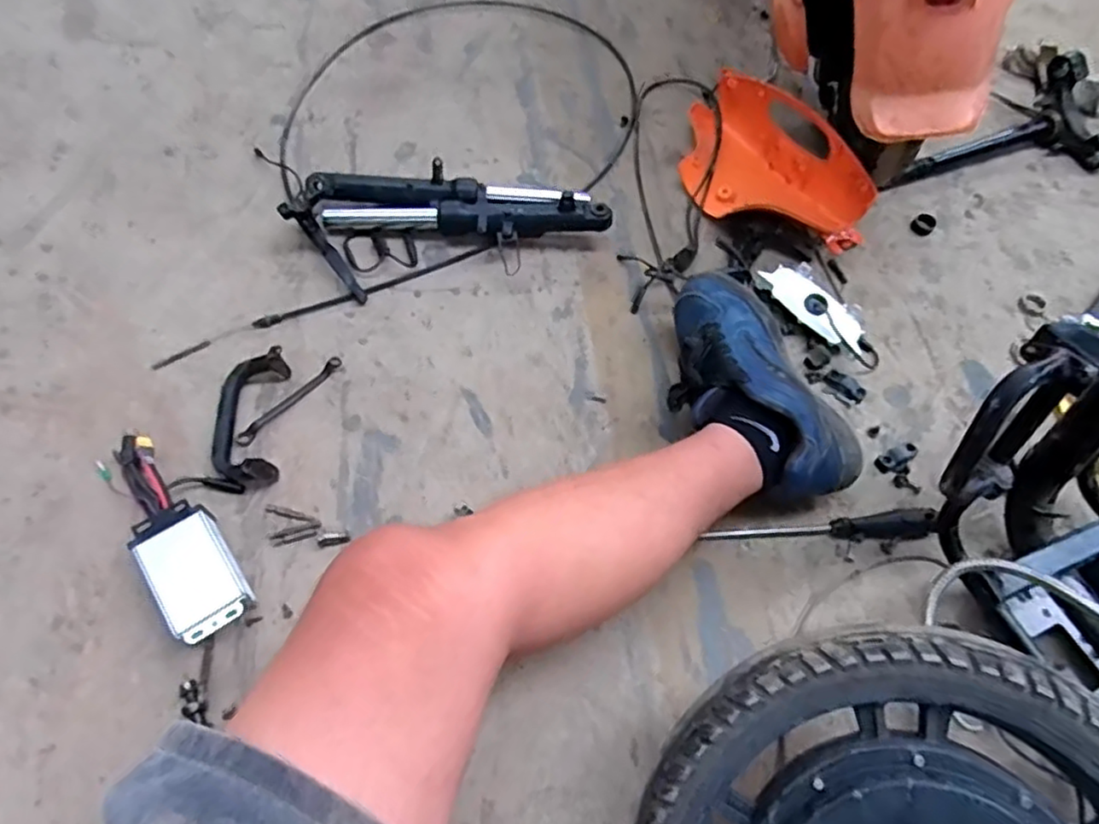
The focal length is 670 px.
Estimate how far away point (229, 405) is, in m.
0.692
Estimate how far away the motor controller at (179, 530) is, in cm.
63.5
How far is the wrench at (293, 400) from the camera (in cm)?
73.6
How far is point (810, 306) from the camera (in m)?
0.817
